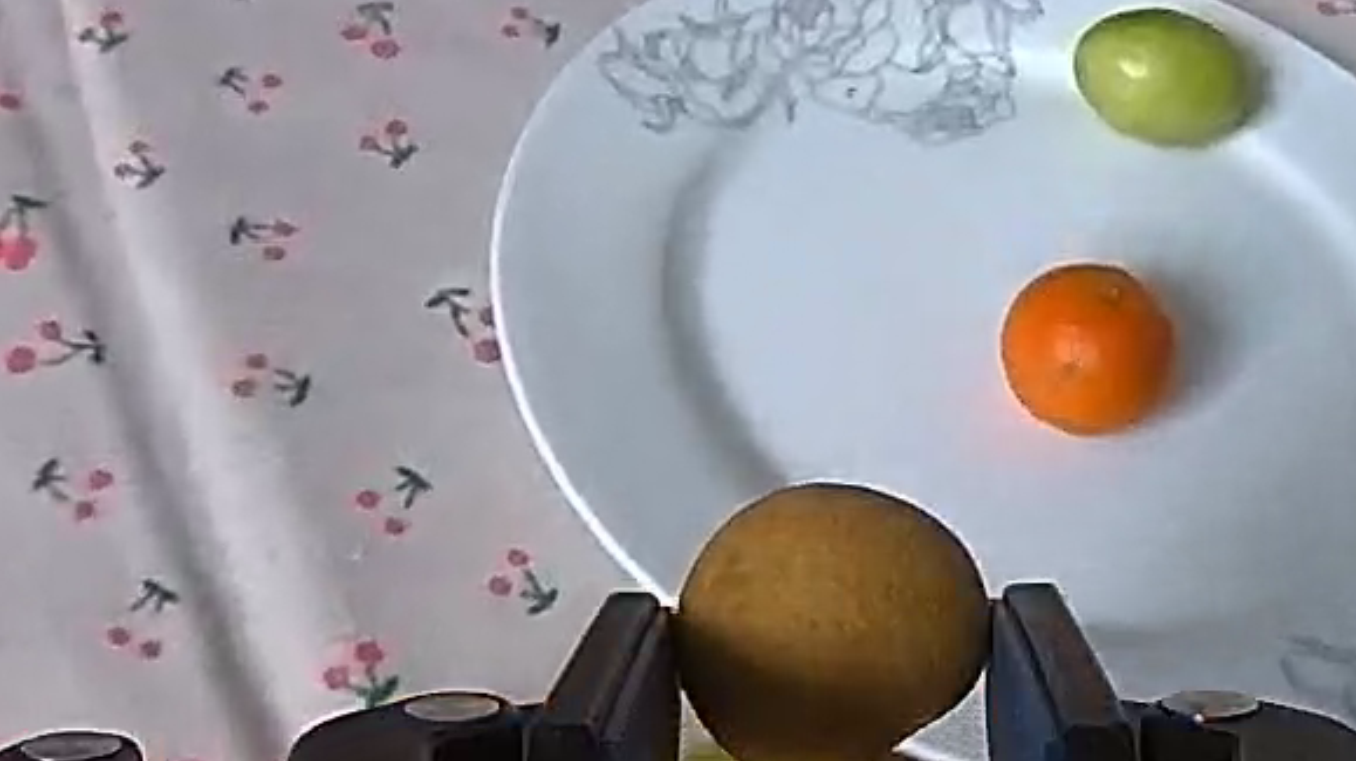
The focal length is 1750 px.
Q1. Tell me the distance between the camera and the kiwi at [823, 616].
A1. 14.9cm

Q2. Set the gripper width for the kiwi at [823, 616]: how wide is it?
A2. 2.8cm

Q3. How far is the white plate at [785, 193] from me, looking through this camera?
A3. 33.4cm

